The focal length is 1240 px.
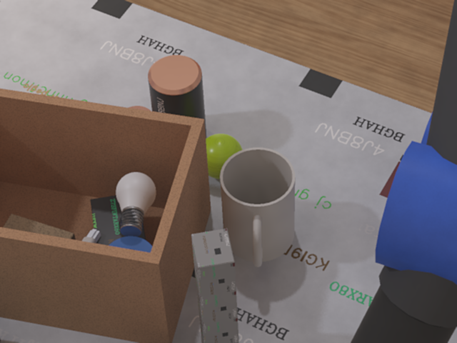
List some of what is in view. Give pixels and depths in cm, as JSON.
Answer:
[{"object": "box", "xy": [216, 286], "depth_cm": 127.0}]

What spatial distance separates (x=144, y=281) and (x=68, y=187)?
0.897 ft

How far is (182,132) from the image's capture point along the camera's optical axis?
55.06 inches

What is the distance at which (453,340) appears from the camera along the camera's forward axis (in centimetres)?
139.7

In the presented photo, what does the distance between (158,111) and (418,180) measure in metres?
0.68

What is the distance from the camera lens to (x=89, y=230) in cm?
150.6

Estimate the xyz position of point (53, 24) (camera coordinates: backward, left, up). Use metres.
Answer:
(-1.734, 0.246, 0.206)

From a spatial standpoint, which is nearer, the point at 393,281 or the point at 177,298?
the point at 393,281

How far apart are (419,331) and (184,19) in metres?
2.00

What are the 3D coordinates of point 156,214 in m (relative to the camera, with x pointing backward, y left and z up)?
(-1.518, 0.088, -0.052)

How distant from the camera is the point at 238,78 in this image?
1658 millimetres

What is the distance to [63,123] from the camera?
1435 millimetres

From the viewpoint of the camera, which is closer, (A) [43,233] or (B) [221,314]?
(B) [221,314]

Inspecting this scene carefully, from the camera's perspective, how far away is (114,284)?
4.333ft

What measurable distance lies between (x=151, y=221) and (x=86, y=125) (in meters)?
0.16

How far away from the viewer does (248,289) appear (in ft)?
4.75

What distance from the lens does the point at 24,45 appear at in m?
1.71

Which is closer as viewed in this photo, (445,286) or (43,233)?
(445,286)
